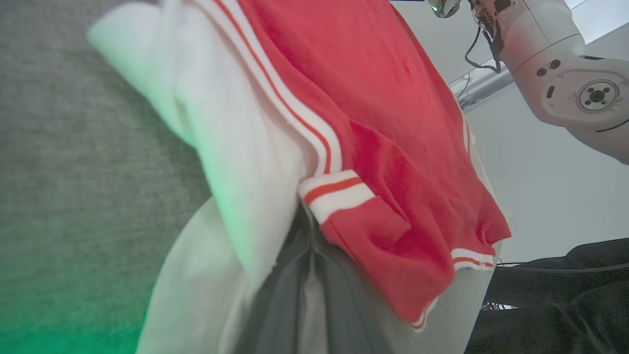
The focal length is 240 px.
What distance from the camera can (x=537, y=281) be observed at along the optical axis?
0.546 meters

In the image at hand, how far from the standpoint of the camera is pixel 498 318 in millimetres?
480

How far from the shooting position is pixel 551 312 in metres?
0.444

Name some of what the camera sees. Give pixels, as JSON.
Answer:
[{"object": "garment", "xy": [383, 123]}]
